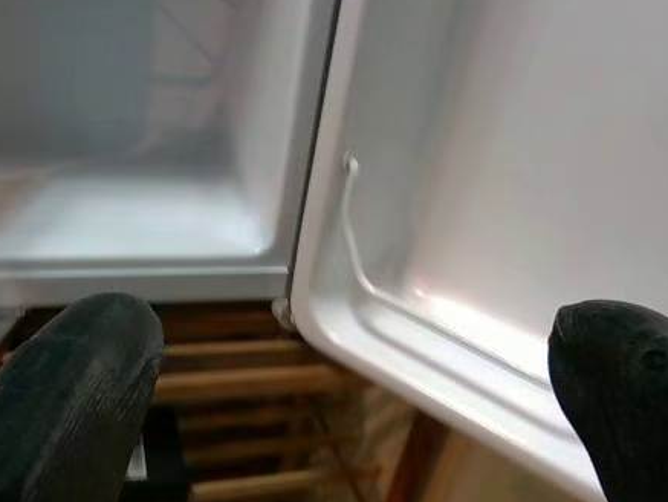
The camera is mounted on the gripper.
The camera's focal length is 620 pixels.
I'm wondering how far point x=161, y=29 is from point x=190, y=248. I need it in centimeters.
21.0 centimetres
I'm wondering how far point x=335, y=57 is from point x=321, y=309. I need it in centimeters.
10.5 centimetres
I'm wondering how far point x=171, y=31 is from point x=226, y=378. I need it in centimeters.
28.0 centimetres
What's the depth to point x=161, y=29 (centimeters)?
47.2 centimetres
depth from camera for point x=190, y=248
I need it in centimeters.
35.5 centimetres
